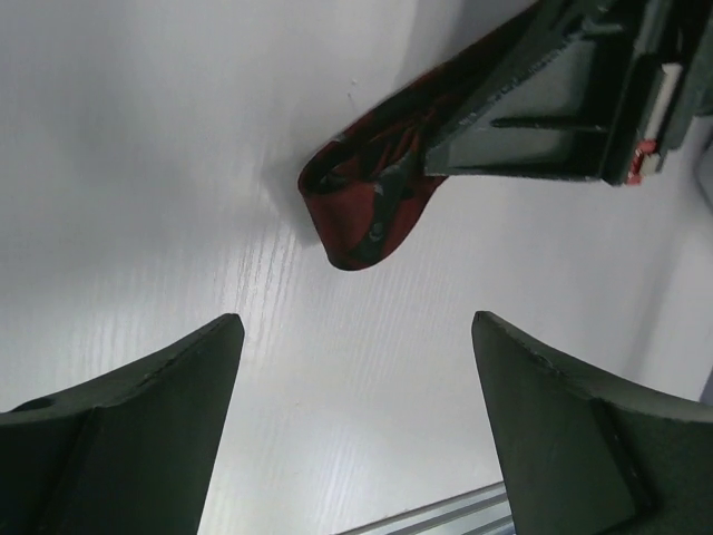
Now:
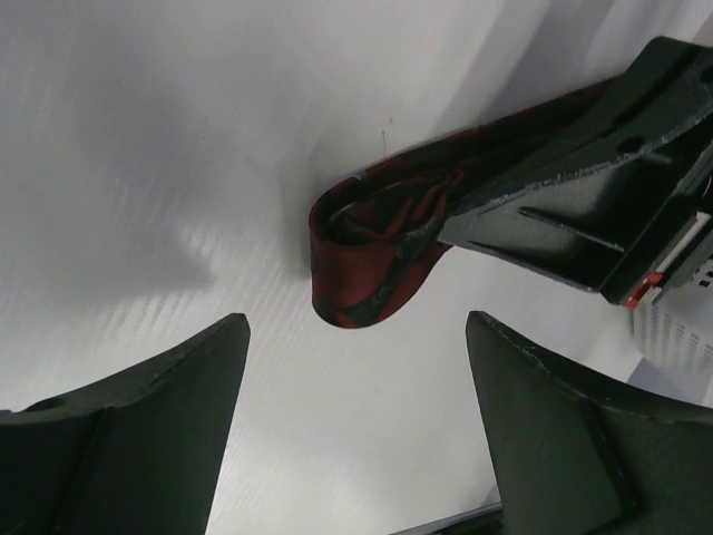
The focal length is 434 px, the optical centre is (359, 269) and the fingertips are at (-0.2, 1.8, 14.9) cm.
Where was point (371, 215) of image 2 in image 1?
[356, 168]
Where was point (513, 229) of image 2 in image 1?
[493, 144]
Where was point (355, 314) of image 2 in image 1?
[360, 255]
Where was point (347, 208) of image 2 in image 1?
[334, 169]
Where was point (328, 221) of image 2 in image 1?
[318, 183]
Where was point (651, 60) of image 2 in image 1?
out of view
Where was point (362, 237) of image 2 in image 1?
[345, 185]
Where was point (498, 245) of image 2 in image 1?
[484, 164]
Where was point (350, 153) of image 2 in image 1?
[324, 120]
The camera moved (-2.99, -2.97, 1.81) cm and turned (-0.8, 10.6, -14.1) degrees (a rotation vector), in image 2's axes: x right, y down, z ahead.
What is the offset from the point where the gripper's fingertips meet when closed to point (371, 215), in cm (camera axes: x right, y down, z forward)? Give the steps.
Same point in image 1: (356, 168)
Lens distortion: small
Corrected for the turn = (356, 168) rotated by (0.8, -10.6, 14.1) degrees = (302, 153)
Parallax in x = 302 - 371 = -69 px
Pixels from centre = 302 - 359 = -57 px
Depth = (focal length · move right - pixels from centre · move ahead) / parallax = (434 · (-2.99) - (-57) · 1.81) / (-69) = (-1297.66 - (-103.17)) / (-69) = -1194.49 / (-69) = 17.3 cm
Right of the camera = (x - centre x) · depth / focal length = (371 - 359) · 17.3 / 434 = 0.5 cm
Down from the camera = (y - centre y) · depth / focal length = (215 - 269) · 17.3 / 434 = -2.2 cm
From the fingertips = (right, down, depth) - fingertips = (0.5, -2.2, 17.3) - (-0.2, 1.8, 14.9) = (0.7, -4.0, 2.4) cm
Is that point where the fingertips would close? no
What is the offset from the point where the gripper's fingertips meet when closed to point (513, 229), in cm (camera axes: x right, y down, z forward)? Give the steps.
Same point in image 1: (493, 144)
Lens distortion: small
Corrected for the turn = (493, 144) rotated by (0.8, -10.6, 14.1) degrees = (436, 169)
Parallax in x = 436 - 513 = -77 px
Pixels from centre = 436 - 359 = 77 px
Depth = (focal length · move right - pixels from centre · move ahead) / parallax = (434 · (-2.99) - 77 · 1.81) / (-77) = (-1297.66 - 139.37) / (-77) = -1437.03 / (-77) = 18.7 cm
Right of the camera = (x - centre x) · depth / focal length = (513 - 359) · 18.7 / 434 = 6.6 cm
Down from the camera = (y - centre y) · depth / focal length = (229 - 269) · 18.7 / 434 = -1.7 cm
From the fingertips = (right, down, depth) - fingertips = (6.6, -1.7, 18.7) - (-0.2, 1.8, 14.9) = (6.8, -3.5, 3.8) cm
Is that point where the fingertips would close? no
